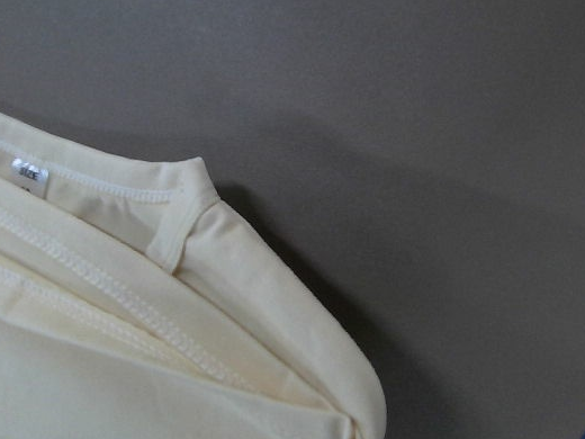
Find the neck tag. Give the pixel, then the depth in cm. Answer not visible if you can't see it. [28, 171], 23.0 cm
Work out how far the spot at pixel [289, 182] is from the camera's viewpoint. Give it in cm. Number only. 20.8
